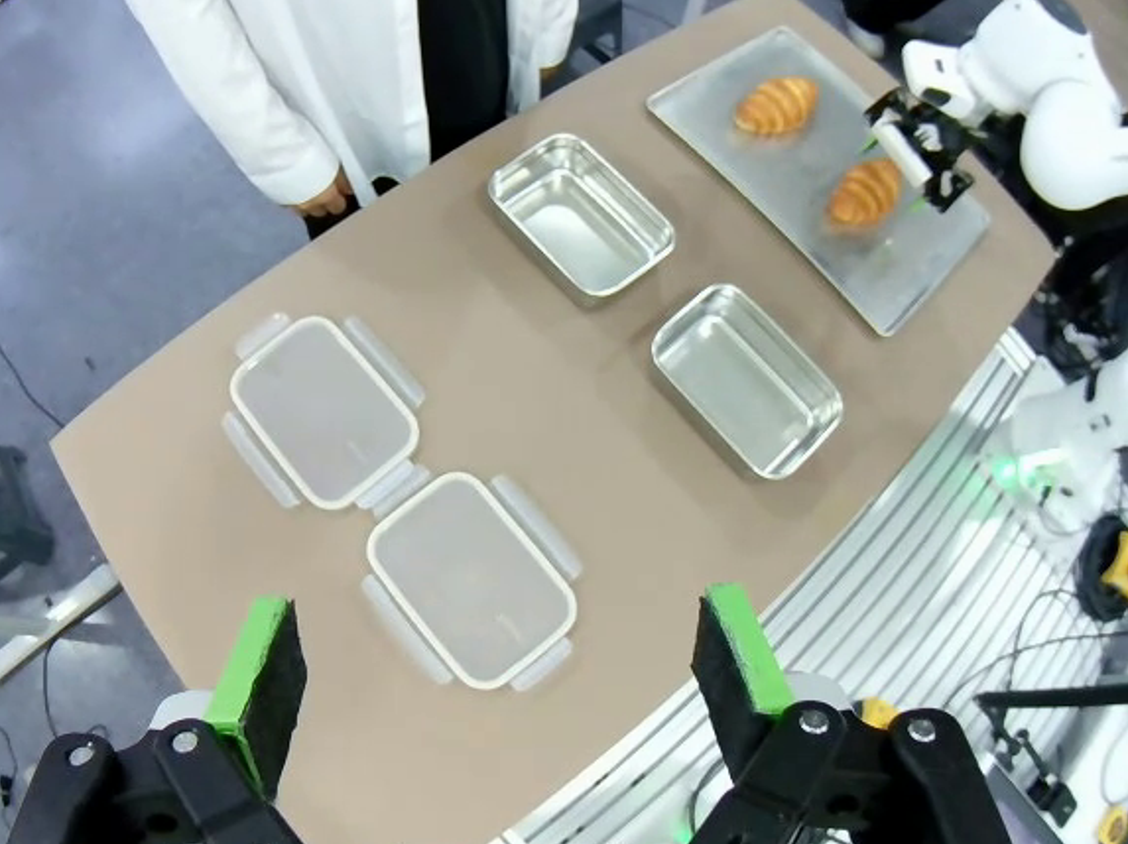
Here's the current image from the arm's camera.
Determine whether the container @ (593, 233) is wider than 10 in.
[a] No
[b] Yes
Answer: a
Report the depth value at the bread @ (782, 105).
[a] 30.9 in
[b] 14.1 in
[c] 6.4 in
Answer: a
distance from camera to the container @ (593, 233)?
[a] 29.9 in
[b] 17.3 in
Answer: a
